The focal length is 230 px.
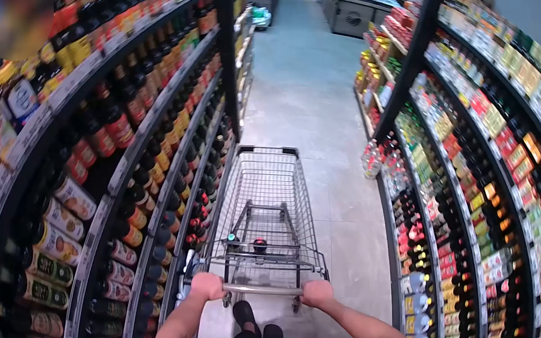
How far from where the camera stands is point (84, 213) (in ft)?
1.413

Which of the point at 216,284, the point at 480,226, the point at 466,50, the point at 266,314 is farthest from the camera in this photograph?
the point at 266,314

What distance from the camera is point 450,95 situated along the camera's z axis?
1.024 metres

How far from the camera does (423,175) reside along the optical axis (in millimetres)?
1325

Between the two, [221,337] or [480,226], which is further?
[221,337]

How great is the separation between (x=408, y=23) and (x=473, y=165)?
165.9 centimetres

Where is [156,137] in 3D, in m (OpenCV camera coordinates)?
(-0.463, -0.120, 0.849)

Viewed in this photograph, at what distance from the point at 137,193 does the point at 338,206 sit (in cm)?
150.6

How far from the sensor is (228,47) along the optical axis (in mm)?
1493

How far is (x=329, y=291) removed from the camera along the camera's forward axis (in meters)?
0.601

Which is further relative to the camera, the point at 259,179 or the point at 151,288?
the point at 259,179

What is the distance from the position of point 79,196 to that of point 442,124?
168.4 centimetres

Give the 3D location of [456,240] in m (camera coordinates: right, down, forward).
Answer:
(0.990, 0.403, 0.891)

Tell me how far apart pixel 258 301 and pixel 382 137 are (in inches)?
69.21

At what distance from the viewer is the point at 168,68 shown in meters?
0.783

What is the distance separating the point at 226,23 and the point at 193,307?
1.581m

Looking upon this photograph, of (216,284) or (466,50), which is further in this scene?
(466,50)

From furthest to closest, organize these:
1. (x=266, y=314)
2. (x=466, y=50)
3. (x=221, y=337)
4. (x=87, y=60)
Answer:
1. (x=266, y=314)
2. (x=221, y=337)
3. (x=466, y=50)
4. (x=87, y=60)

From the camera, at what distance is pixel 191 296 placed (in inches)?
20.90

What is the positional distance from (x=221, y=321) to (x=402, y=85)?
86.43 inches

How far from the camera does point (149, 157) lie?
787mm

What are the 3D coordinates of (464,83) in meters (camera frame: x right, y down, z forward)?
(1.080, -0.451, 0.875)

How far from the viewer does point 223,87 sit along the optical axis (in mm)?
1627
